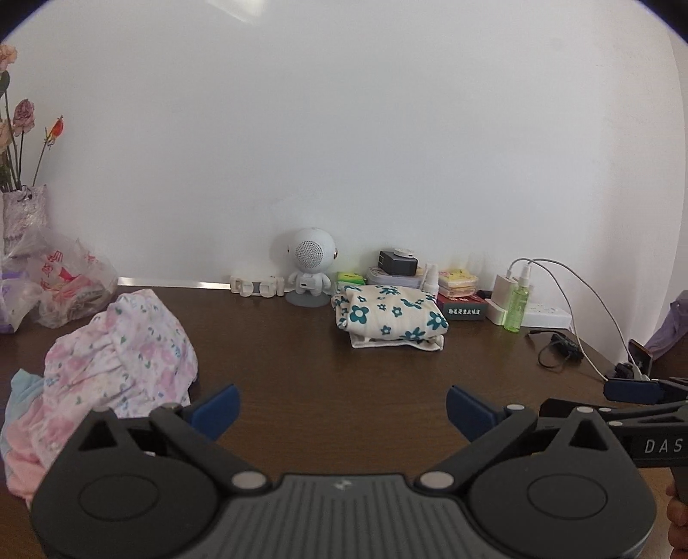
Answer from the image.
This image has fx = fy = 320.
How far is it from pixel (532, 115) over to pixel (207, 333)? Answer in millimeters. Return JSON.
=> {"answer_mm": 769}
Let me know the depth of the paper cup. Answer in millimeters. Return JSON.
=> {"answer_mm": null}
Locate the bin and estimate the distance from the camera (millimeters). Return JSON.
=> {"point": null, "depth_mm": null}
Please report the distance between the lens and pixel (526, 312). Answer in millimeters. Return JSON.
=> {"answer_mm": 558}
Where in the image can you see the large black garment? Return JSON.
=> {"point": null}
